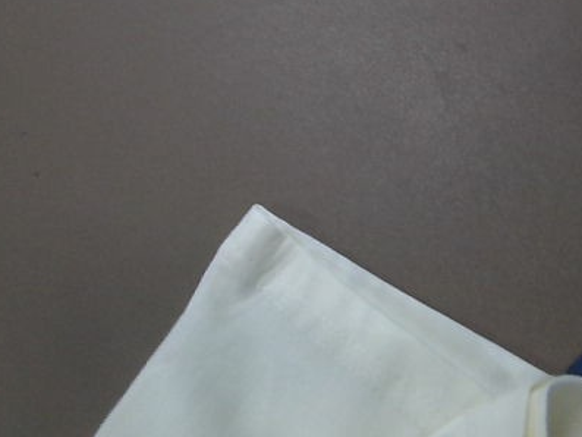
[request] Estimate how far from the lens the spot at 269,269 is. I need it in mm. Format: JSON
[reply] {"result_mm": 226}
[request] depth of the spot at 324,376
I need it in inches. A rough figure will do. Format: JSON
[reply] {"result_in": 8}
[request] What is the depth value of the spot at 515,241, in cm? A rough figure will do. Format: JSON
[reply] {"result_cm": 20}
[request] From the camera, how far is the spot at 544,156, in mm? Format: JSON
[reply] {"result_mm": 208}
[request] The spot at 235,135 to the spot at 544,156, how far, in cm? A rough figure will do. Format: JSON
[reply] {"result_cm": 11}
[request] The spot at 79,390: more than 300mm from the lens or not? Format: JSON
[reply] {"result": false}
